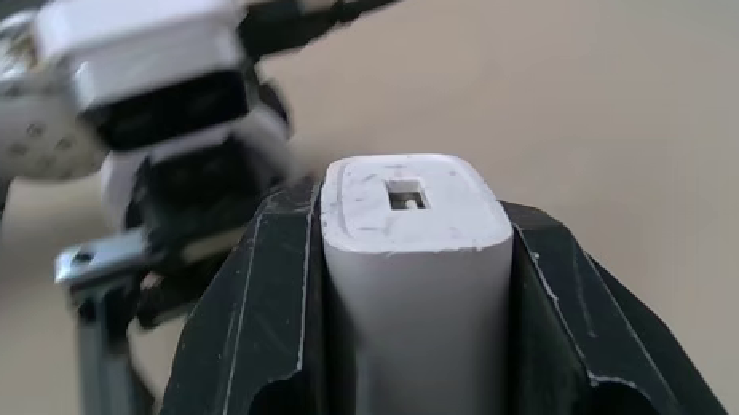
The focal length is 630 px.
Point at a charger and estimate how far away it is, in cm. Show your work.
Location: (417, 312)
Edge pixels: (351, 331), (505, 331)
Apparent size = 505 - 351 = 154 px
True size ≈ 1.8 cm
Distance from the camera = focal length * true size / apparent size = 630 * 1.8 / 154 = 7.4 cm
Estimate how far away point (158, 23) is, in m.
0.152
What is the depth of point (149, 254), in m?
0.183
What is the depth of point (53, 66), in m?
0.150
